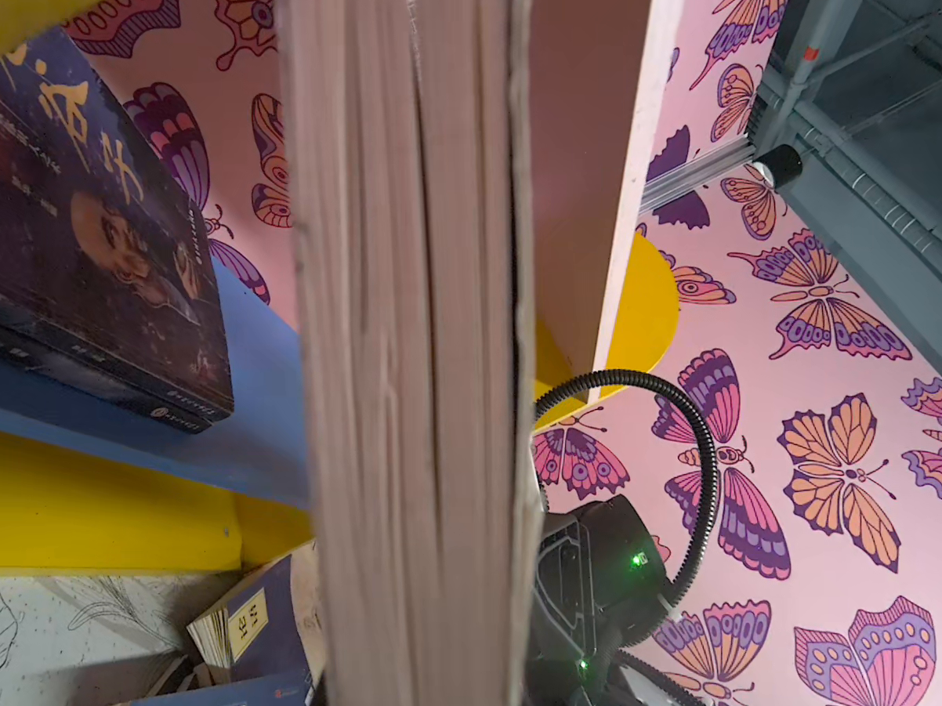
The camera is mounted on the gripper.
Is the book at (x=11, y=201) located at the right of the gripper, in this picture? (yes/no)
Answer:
No.
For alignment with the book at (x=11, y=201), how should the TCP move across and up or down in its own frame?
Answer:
Left 0.148 meters, up 0.040 meters.
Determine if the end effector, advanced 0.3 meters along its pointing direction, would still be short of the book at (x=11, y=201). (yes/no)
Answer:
No.
